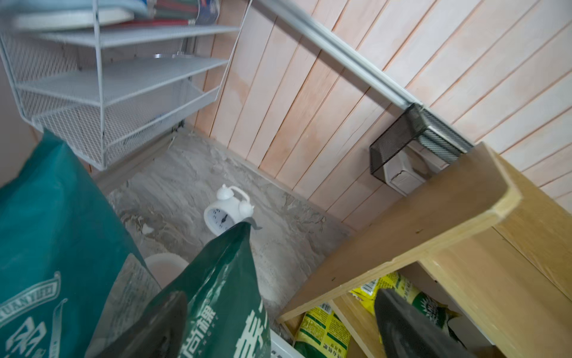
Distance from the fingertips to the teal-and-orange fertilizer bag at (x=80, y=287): five inches.
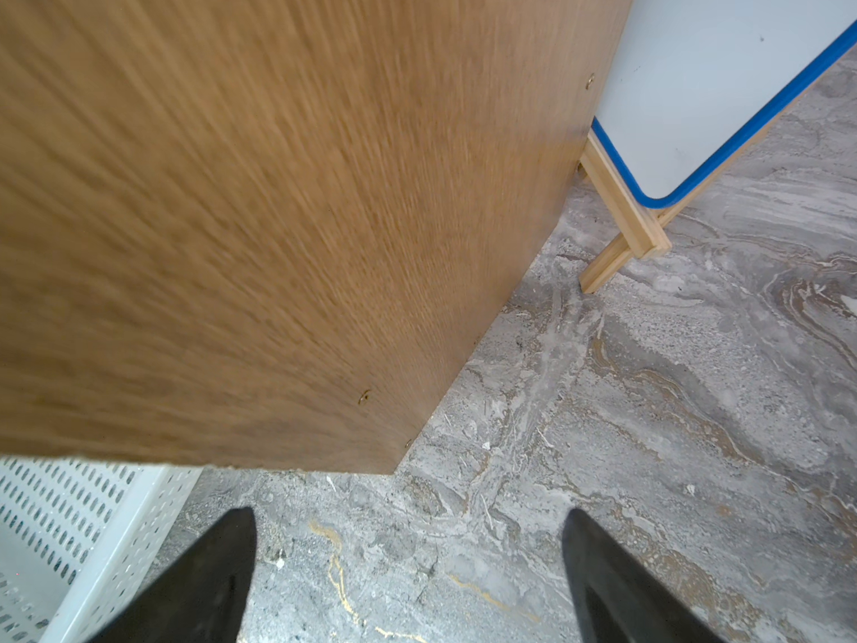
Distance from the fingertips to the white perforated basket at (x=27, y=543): eighteen inches.
